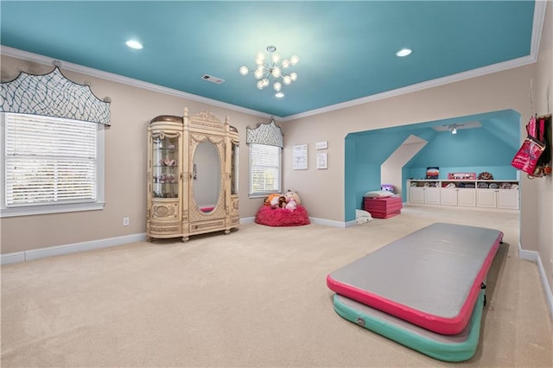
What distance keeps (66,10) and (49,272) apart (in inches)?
103

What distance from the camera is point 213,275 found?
264 centimetres

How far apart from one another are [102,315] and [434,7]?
3716 millimetres

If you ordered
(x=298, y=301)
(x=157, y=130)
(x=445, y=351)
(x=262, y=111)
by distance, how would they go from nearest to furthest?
(x=445, y=351)
(x=298, y=301)
(x=157, y=130)
(x=262, y=111)

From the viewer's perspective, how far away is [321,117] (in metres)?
5.55

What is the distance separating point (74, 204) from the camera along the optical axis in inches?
135

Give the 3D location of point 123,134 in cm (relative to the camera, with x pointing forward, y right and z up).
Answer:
(387, -235, 77)

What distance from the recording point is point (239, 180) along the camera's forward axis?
5.48 m

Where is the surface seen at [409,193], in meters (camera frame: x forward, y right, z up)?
(9.20, 4.88, -0.33)

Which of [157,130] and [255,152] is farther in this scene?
[255,152]

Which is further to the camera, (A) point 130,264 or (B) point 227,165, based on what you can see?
(B) point 227,165

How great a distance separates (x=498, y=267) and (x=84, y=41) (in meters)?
5.32

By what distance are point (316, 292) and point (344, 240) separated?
203cm

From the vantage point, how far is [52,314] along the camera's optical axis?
1877 mm

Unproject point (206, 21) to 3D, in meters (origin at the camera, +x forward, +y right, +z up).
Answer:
(2.44, -0.67, 1.58)

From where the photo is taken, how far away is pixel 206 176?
4383 millimetres

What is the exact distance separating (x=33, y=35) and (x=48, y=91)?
67 cm

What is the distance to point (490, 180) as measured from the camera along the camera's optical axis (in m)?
7.61

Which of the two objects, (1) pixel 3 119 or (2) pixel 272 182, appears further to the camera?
(2) pixel 272 182

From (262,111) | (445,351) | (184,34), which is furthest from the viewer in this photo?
(262,111)

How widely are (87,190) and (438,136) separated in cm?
938

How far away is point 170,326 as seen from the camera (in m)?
1.72

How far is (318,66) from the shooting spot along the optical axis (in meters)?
3.42
